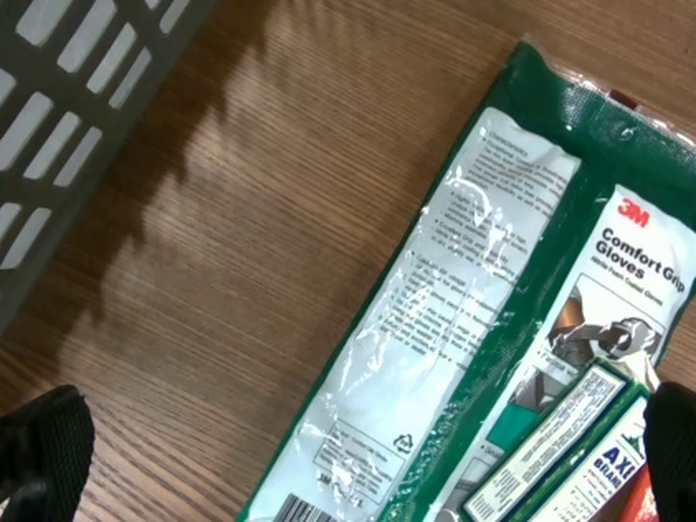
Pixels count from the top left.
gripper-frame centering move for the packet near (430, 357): Right by 26 millimeters, down by 82 millimeters
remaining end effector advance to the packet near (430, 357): 114 millimeters
